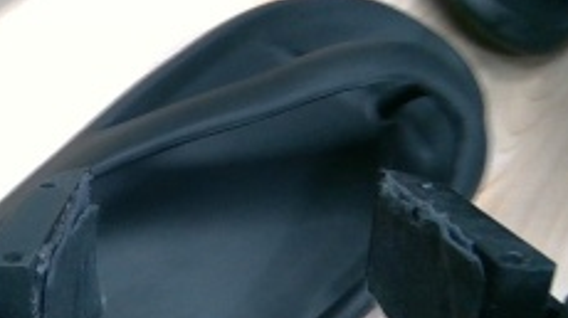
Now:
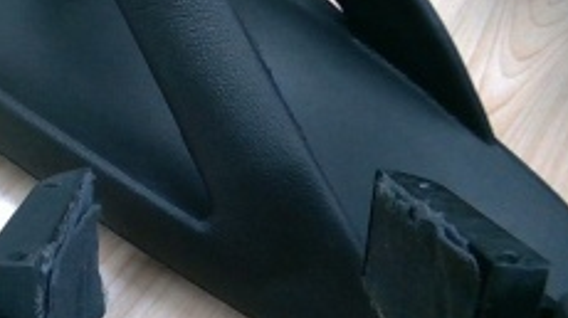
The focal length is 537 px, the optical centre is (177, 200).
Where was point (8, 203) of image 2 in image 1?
hidden
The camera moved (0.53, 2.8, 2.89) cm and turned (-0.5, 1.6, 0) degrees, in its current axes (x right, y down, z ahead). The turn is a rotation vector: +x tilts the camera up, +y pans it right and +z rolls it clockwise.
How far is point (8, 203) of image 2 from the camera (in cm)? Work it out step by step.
Same point in image 1: hidden, so can't triangulate
Depth ≈ 14.6 cm
